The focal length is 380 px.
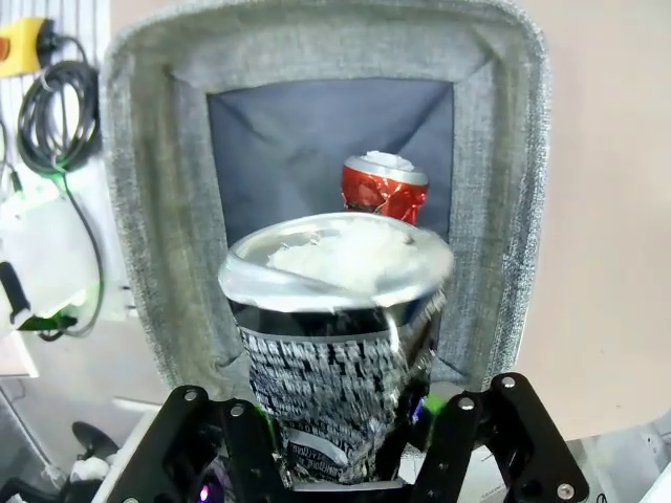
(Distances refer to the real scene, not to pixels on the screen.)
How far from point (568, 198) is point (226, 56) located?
0.848ft

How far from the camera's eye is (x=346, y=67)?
0.708 feet

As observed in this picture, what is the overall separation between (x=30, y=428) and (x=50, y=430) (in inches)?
11.34

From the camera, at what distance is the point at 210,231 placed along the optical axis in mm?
267

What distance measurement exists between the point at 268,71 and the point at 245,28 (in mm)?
33

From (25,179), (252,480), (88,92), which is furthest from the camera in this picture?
(25,179)

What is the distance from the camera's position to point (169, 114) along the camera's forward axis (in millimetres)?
227

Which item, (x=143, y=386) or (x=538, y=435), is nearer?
(x=538, y=435)

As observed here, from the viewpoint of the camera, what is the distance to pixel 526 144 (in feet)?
0.558

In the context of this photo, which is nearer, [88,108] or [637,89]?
[637,89]

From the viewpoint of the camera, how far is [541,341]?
0.293m

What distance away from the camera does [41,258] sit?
0.340 metres

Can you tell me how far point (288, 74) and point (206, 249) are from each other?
5.44 inches

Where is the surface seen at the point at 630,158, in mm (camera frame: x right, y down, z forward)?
(230, -79, 226)

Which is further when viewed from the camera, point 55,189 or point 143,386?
point 143,386

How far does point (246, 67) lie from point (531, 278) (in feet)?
0.693

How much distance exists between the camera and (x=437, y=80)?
213mm

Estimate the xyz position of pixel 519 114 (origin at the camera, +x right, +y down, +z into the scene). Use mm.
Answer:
(97, -77, 175)

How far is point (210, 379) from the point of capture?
29.0cm

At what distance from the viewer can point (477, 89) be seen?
20.9 cm

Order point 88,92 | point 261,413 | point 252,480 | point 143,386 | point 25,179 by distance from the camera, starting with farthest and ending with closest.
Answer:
point 143,386
point 25,179
point 88,92
point 261,413
point 252,480

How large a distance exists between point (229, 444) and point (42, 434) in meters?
2.848

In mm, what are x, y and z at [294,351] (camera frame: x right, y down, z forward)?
(-10, 22, 90)
